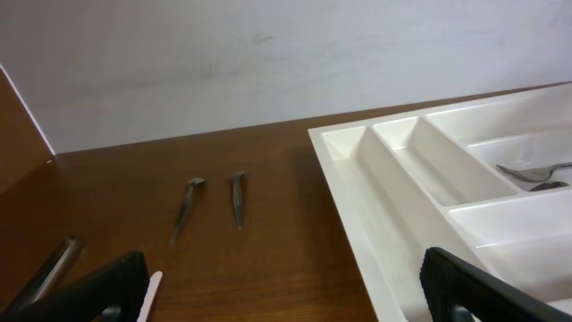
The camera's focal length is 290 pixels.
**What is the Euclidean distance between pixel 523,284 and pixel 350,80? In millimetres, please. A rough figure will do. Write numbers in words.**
Four hundred forty-seven millimetres

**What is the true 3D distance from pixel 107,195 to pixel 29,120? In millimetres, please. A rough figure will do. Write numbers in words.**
Three hundred twenty-nine millimetres

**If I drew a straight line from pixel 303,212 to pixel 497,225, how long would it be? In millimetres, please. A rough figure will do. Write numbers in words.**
Two hundred six millimetres

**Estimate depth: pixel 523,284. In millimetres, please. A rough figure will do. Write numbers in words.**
Two hundred forty-six millimetres

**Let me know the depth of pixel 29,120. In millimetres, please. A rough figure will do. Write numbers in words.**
Six hundred eighteen millimetres

